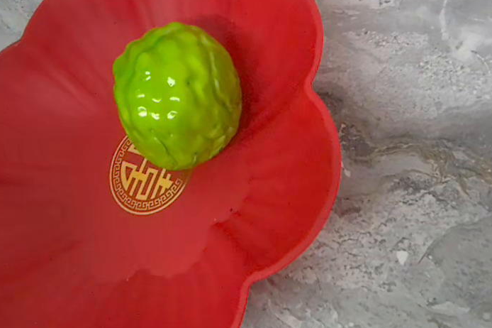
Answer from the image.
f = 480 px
Input: Cropping in from just one edge, from which edge, top or bottom, would the gold emblem survive longer than the bumpy green ball?
Output: top
Input: Which border of the image, right or left, is nearer to the gold emblem?
Output: left
